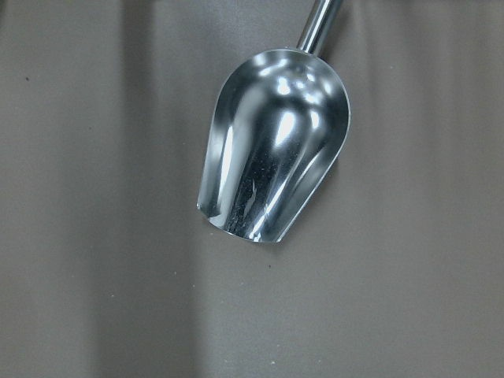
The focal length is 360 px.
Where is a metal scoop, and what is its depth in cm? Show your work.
Location: (272, 149)
Opposite edges: (218, 98), (345, 134)
Span in the image = √((345 - 218)² + (134 - 98)²) = 132 px
Actual span ≈ 9.7 cm
Depth = focal length × actual span / span in the image = 360 × 9.7 / 132 = 26.5 cm
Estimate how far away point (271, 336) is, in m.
0.301
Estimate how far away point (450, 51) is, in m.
0.303
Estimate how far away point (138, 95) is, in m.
0.299
